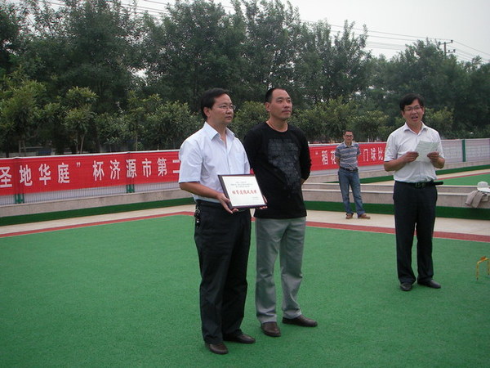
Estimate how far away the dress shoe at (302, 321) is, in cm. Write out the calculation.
Edge pixels: (282, 318), (317, 324)
True span across the line of sight ≈ 27.1 cm
Span in pixels = √((317 − 282)² + (324 − 318)²) = 36 px
Focal length ≈ 540 px
Distance from the camera = focal length × true span / span in pixels = 540 × 27.1 / 36 = 406.5 cm
